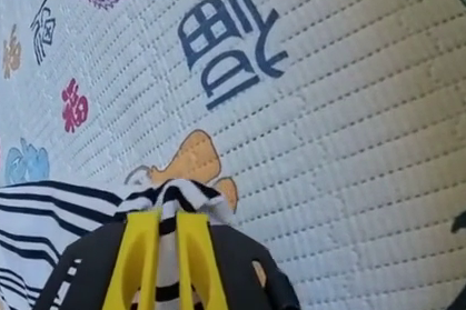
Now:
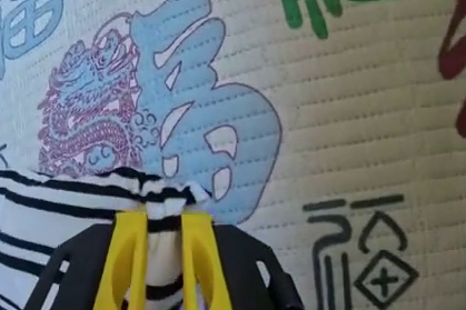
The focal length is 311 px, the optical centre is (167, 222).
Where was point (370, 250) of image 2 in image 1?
out of view
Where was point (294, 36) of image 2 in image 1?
out of view
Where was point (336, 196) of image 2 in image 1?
out of view
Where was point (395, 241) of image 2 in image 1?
out of view
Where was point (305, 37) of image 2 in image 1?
out of view
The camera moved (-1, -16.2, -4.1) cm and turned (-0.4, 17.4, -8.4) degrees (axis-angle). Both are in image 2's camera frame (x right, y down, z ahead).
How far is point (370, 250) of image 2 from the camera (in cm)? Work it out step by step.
Match in image 1: out of view, so can't triangulate
Depth by eye: about 13.2 cm
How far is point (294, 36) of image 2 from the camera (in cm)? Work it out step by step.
Match in image 1: out of view, so can't triangulate
Depth by eye: about 13.3 cm
